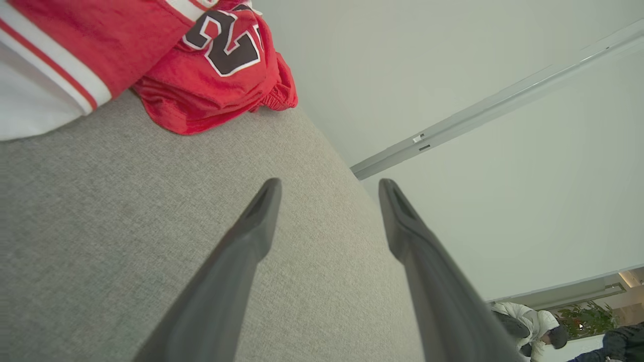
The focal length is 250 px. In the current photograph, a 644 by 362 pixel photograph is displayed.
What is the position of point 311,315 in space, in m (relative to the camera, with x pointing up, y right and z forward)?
(-0.139, -0.011, 0.233)

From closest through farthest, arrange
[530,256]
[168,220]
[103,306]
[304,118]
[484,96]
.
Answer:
[103,306] < [168,220] < [304,118] < [484,96] < [530,256]

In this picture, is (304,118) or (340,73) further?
(340,73)

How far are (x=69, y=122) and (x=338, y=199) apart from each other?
11.91 inches

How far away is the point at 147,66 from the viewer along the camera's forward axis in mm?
158

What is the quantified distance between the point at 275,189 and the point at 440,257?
62 millimetres

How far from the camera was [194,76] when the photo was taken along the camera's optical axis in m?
0.188

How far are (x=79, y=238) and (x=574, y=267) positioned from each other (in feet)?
4.976

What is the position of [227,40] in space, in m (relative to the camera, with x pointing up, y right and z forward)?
(0.113, -0.081, 0.207)

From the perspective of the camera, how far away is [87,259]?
12.7cm

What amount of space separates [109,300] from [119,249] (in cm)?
2.8

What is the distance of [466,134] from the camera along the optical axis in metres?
0.728

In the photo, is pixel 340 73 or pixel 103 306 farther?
pixel 340 73

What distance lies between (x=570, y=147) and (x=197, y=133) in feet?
3.183

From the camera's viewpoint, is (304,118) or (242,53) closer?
(242,53)

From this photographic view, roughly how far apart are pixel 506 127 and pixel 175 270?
850mm

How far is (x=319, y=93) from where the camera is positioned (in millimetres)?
712

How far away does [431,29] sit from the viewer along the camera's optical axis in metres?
0.580

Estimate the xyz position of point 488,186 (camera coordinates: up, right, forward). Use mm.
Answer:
(-48, 558, 815)

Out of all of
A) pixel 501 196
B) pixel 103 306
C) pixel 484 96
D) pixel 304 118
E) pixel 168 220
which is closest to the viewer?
pixel 103 306

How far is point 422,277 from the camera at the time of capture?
67 millimetres

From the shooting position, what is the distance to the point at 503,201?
2.758 feet

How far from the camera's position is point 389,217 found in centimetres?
9.0
